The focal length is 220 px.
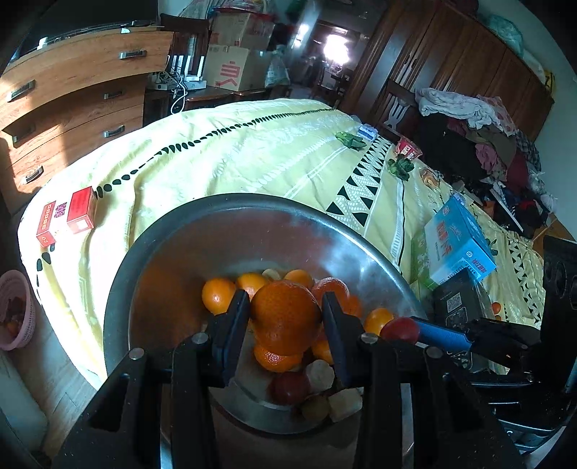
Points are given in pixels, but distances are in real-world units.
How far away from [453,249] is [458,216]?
0.078 meters

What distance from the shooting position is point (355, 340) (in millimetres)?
77

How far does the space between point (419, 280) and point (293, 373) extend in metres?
0.290

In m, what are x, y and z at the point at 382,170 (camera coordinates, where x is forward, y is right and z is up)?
(0.706, 0.334, 0.244)

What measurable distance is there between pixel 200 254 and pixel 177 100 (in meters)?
1.135

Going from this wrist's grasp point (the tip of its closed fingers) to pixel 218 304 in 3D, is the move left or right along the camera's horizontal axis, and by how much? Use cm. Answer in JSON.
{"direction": "left", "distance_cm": 5.9}

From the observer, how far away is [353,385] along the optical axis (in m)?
0.061

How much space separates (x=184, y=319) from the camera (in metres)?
0.162

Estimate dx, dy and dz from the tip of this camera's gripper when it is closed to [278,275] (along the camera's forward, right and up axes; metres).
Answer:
(0.114, -0.011, -0.004)

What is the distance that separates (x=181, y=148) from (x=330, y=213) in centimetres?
30.7

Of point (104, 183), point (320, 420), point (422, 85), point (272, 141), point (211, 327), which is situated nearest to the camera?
point (211, 327)

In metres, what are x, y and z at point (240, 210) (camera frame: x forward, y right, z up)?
(0.210, -0.046, 0.029)

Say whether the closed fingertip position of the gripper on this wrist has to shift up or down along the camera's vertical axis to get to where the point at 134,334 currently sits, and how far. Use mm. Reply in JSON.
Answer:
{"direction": "down", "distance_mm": 20}

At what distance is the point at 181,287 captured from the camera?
164 millimetres

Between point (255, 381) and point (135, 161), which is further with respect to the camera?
point (135, 161)

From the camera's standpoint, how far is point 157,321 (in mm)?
128

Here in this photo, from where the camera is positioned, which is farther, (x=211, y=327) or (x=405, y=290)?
(x=405, y=290)

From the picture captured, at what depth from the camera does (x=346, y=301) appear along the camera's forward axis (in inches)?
8.18

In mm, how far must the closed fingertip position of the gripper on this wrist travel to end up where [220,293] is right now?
76

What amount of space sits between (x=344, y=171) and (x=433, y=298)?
38.1cm

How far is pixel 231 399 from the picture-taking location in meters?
0.146

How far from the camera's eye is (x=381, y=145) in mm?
935

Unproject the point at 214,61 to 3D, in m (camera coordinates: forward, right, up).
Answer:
(1.083, -0.502, 1.217)

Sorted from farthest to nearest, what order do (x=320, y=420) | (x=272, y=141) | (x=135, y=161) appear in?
(x=272, y=141), (x=135, y=161), (x=320, y=420)

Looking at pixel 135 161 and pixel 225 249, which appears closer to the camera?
pixel 225 249

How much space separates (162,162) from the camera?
0.310 metres

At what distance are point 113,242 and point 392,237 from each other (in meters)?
0.469
